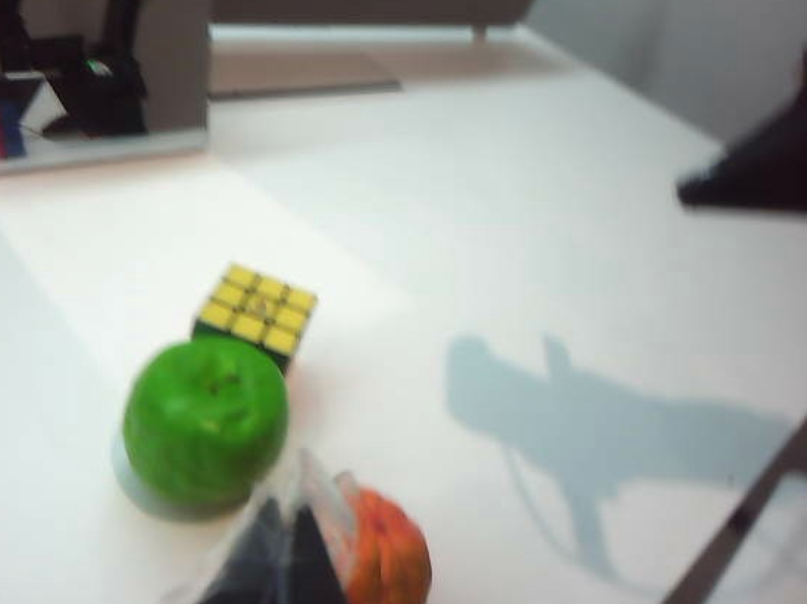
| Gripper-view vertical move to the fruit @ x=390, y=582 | down |
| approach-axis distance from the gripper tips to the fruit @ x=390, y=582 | 10.6 cm |
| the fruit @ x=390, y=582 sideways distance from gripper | right by 2.4 cm |
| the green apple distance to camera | 30.0 cm |
